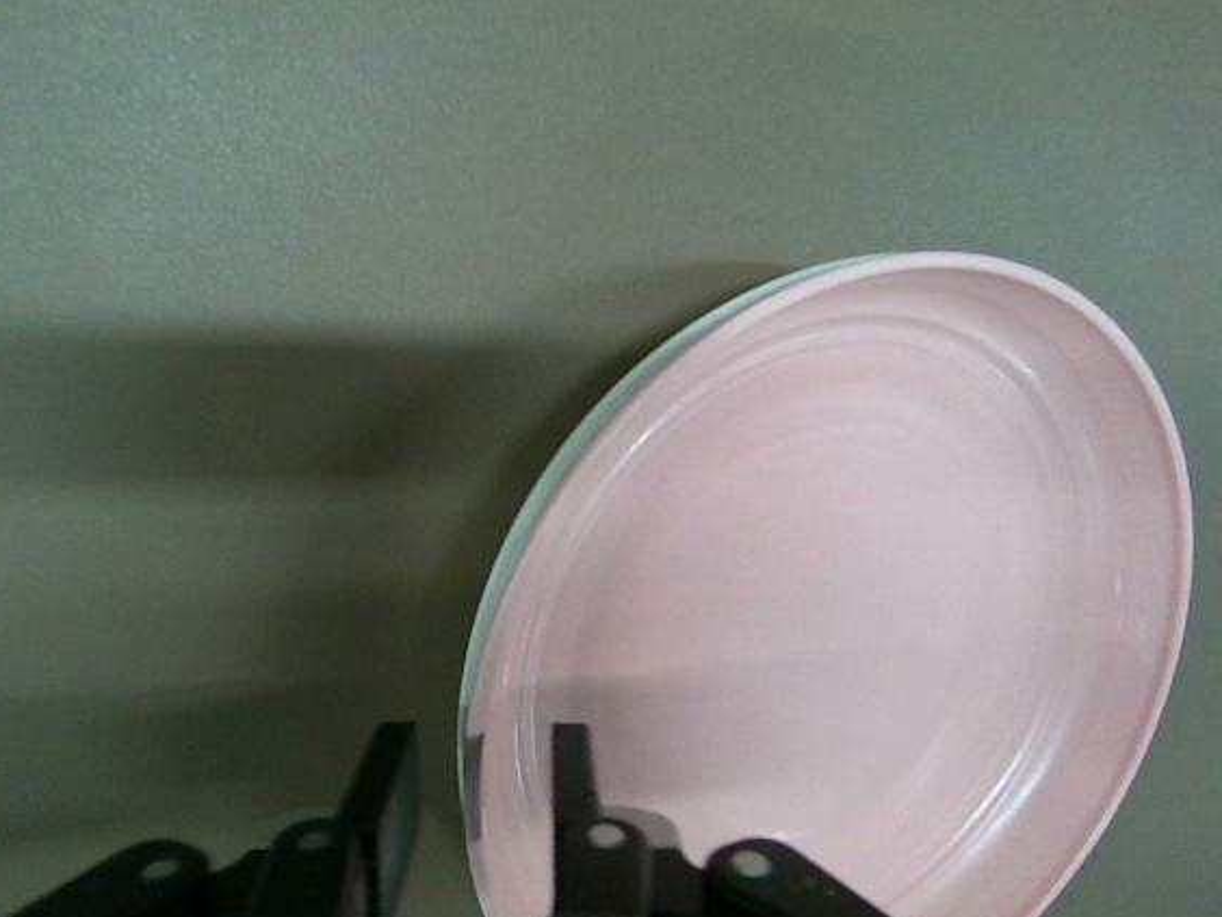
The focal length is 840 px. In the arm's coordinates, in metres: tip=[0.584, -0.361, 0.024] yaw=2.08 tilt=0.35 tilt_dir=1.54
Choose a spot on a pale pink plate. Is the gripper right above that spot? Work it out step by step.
Pale pink plate: pixel (843, 575)
Spot straight below the gripper: (476, 757)
Error right in the picture ≈ 0.095 m
Error up in the picture ≈ 0.022 m
Picture right, in the arm's axes = (cos(yaw), sin(yaw)) = (cos(2.08), sin(2.08)) = (-0.487, 0.873)
Picture up, in the arm's axes = (-sin(yaw), cos(yaw)) = (-0.873, -0.487)
Move = error right × picture right + error up × picture up = 0.095 × (-0.487, 0.873) + 0.022 × (-0.873, -0.487) = (-0.065, 0.072) m
Target = tip + move = (0.584, -0.361) + (-0.065, 0.072) = (0.519, -0.289) m
Distance to move = √((-0.065)² + 0.072²) = 0.097 m
Lined up (within 0.02 m)? 0.097 ≥ 0.02, so no
